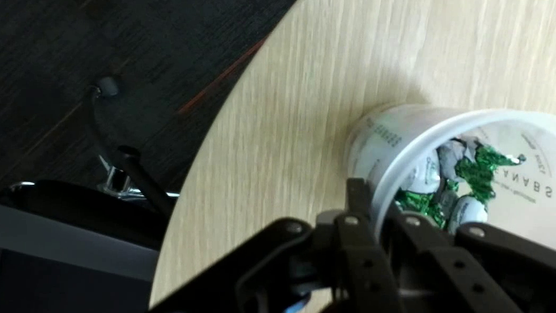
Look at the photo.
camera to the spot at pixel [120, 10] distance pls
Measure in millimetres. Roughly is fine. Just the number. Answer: 933
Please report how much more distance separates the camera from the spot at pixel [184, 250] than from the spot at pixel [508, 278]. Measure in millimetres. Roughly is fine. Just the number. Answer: 158
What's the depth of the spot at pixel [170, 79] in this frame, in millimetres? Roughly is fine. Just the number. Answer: 968
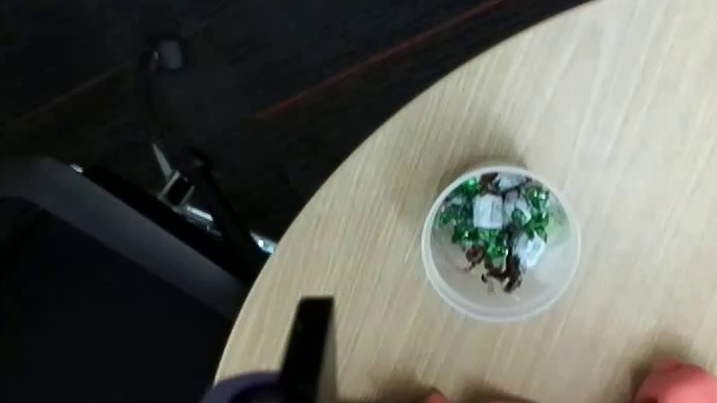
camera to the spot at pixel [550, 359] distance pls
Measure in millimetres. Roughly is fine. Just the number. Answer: 578
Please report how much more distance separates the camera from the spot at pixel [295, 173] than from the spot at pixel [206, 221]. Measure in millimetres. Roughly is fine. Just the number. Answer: 433
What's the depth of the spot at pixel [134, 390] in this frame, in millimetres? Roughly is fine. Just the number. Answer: 918
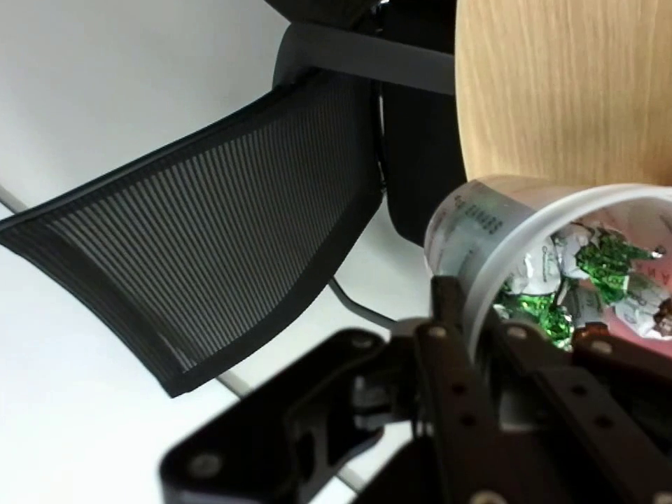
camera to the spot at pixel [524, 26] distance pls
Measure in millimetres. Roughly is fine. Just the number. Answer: 251
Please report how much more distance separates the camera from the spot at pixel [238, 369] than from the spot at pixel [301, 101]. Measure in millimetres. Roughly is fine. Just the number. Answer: 396
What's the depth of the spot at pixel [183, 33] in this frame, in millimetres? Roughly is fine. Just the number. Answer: 1106
